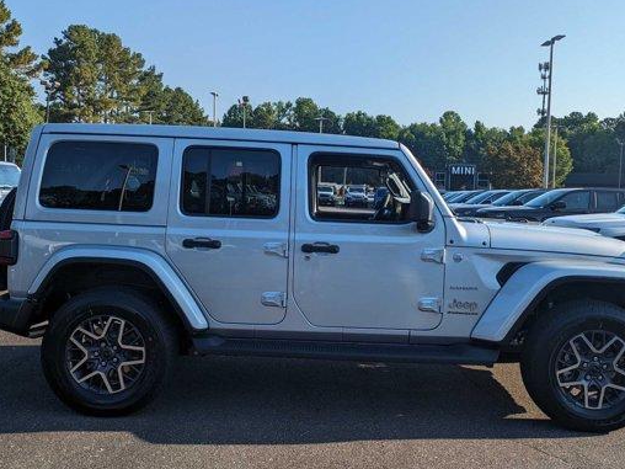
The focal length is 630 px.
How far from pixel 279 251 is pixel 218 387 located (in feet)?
4.79

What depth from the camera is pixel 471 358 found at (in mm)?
4416

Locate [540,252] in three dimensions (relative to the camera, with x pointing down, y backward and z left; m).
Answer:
(0.13, -4.52, -1.65)

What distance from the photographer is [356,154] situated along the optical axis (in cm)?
467

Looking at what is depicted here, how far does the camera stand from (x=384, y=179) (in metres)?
4.72

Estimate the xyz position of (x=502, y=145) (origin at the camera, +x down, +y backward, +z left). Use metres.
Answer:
(-9.12, -64.19, -19.56)

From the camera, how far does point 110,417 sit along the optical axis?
4542mm

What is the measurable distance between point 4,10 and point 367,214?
48370 millimetres

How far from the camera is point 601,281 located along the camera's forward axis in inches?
173

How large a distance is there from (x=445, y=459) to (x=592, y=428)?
1.20 m

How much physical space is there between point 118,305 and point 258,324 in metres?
0.99

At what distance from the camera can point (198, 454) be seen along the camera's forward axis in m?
3.97

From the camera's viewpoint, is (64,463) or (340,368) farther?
(340,368)

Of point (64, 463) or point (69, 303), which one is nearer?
point (64, 463)

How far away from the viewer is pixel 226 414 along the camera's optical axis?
465 centimetres

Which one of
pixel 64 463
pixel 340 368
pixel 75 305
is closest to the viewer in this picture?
pixel 64 463

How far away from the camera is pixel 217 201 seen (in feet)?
15.2

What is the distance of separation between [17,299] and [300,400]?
2226mm

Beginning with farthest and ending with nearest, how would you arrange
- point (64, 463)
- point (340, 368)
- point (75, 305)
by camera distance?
point (340, 368), point (75, 305), point (64, 463)

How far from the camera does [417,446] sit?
4.14 meters

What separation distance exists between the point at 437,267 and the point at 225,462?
1.92 meters

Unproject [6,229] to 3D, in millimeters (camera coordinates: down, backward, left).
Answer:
(-39, -4799, 2287)
